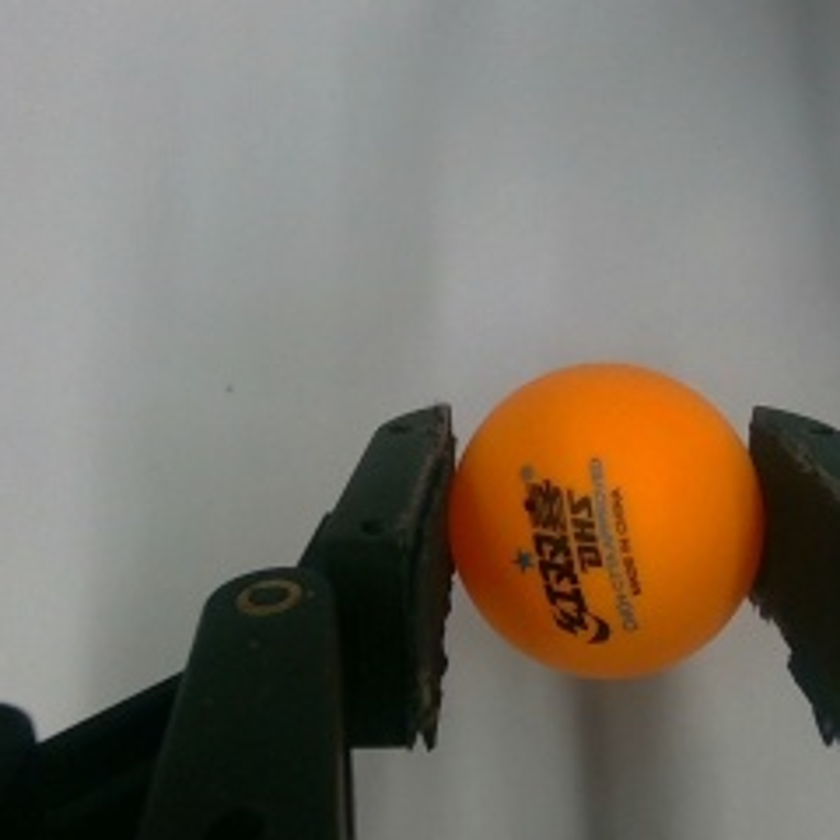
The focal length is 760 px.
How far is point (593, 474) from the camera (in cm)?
7.4
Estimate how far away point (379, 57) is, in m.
0.172
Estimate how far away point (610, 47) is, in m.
0.166
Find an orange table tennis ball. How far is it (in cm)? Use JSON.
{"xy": [603, 505], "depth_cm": 7.3}
